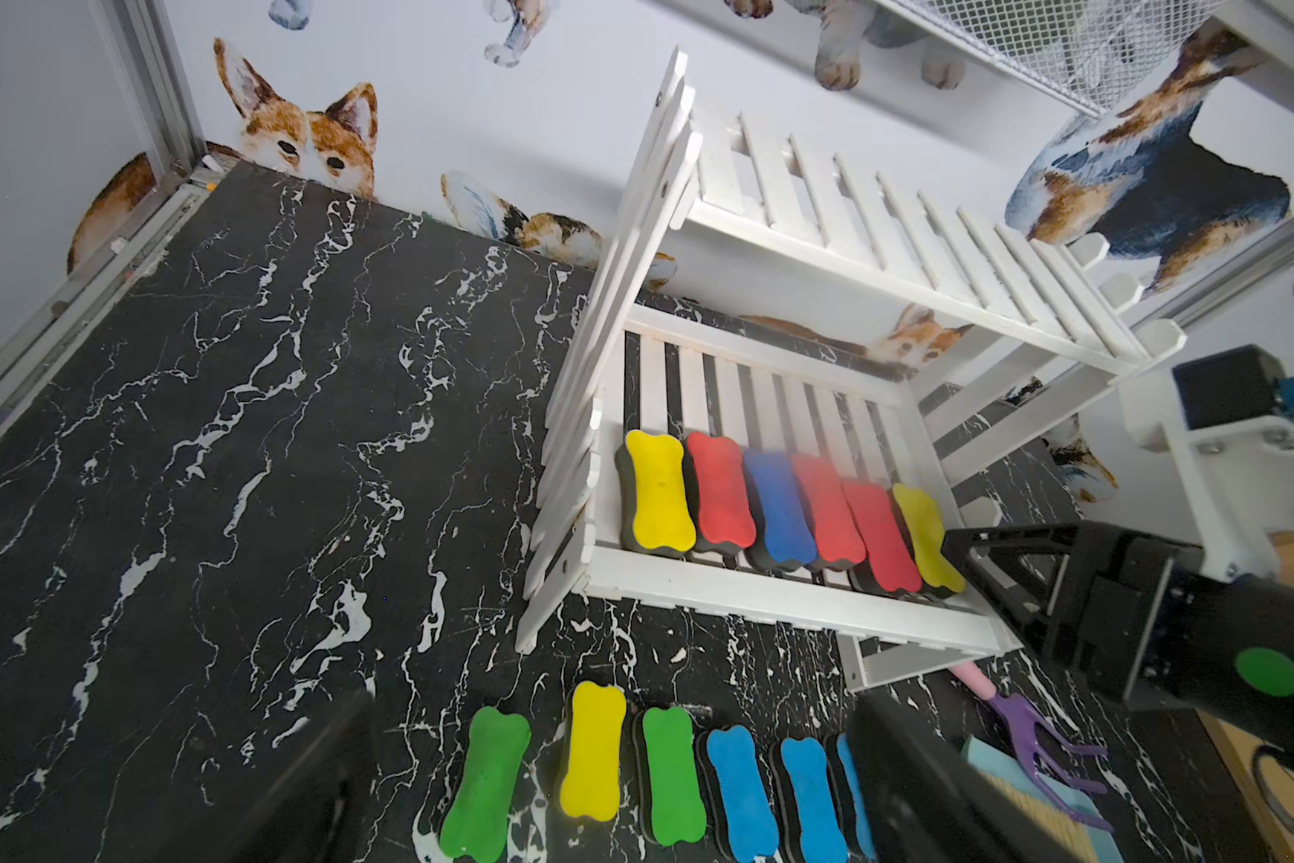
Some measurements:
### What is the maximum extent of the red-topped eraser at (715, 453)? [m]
0.070 m

